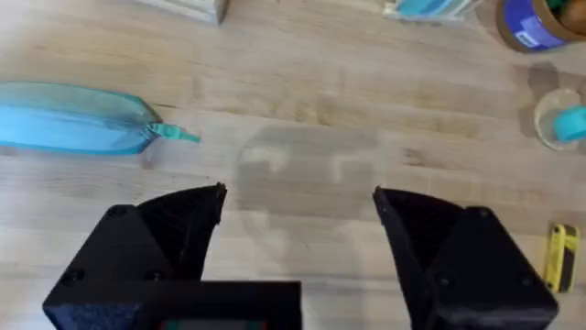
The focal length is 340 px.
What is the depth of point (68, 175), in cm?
44.5
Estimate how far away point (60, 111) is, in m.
0.39
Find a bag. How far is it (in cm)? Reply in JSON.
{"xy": [73, 119], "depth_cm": 38.6}
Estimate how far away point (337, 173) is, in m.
0.49
